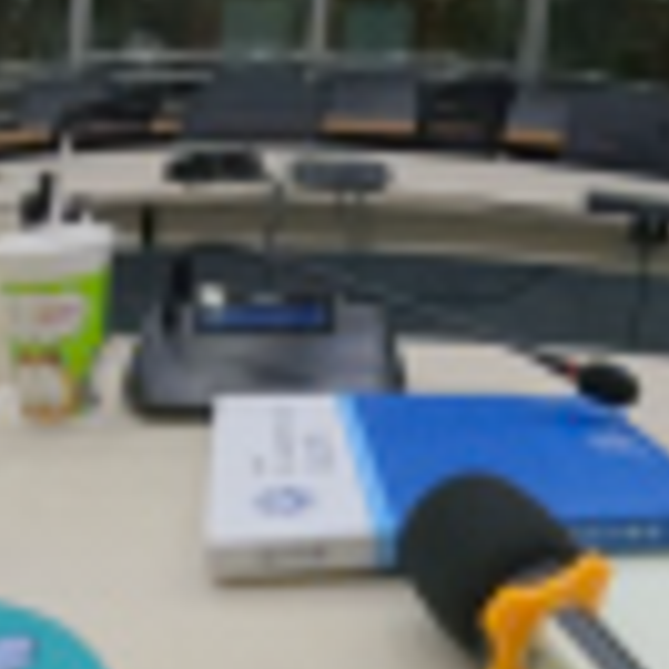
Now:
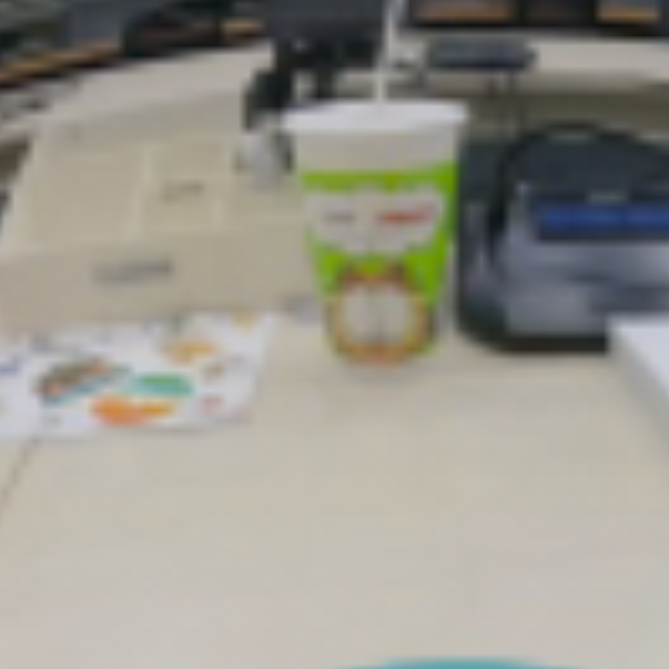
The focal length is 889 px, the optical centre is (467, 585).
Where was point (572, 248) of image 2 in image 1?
[229, 339]
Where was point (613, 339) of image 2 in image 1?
[214, 408]
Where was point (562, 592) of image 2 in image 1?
[64, 568]
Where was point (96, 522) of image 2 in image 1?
out of view
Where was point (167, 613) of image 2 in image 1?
out of view
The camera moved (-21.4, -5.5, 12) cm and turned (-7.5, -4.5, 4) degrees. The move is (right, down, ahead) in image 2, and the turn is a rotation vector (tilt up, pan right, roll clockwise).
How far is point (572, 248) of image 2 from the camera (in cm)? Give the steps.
Match in image 1: (229, 339)
Lens distortion: too large to triangulate
Depth: about 49.7 cm
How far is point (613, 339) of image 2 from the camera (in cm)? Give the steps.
Match in image 1: (214, 408)
Lens distortion: too large to triangulate
Depth: about 46.3 cm
